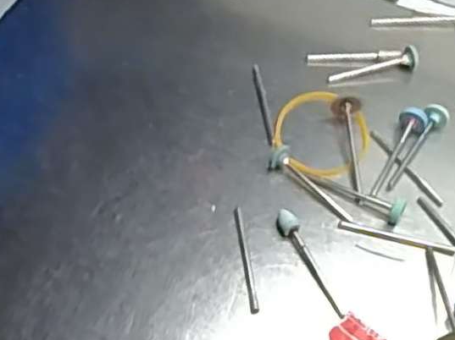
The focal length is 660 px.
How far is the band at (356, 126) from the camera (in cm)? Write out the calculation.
Edge pixels: (272, 134), (369, 134)
Physical span ≈ 4.0 cm
Apparent span = 369 − 272 = 97 px
Depth = focal length × physical span ÷ apparent span = 660 × 4.0 ÷ 97 = 27.2 cm
